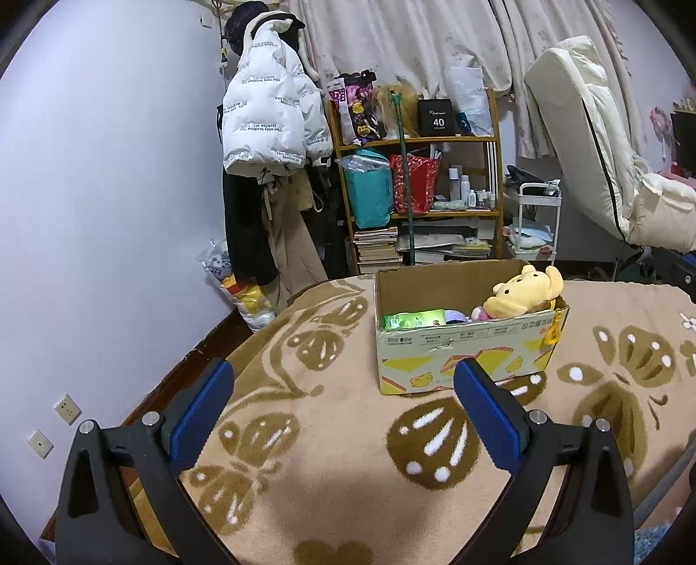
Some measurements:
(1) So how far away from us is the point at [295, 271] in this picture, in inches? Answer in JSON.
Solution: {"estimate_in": 48.3}
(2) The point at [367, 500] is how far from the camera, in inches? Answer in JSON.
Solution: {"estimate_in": 8.2}
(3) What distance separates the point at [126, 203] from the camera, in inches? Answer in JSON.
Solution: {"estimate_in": 29.0}
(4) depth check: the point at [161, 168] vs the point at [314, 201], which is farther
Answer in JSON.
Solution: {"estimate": "point at [314, 201]"}
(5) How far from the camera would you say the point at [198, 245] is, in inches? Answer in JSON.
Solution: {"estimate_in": 42.7}
